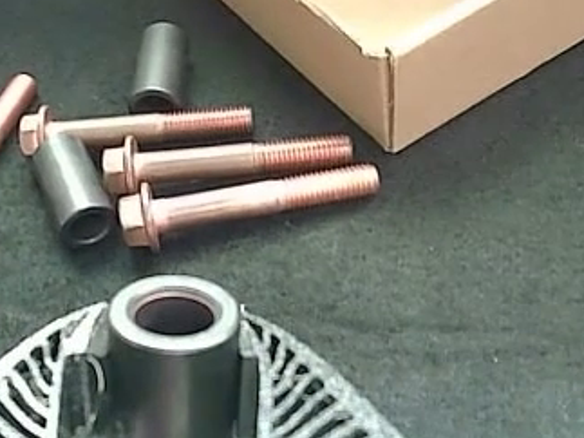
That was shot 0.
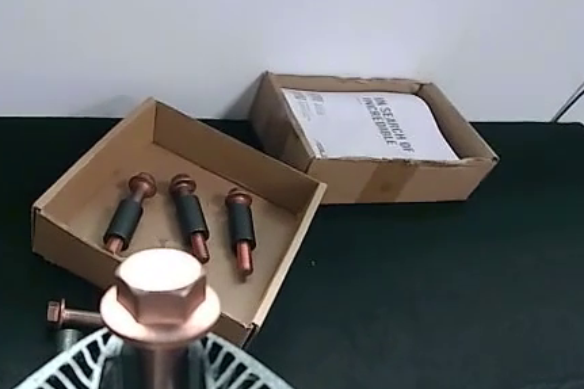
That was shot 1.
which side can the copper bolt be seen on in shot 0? left
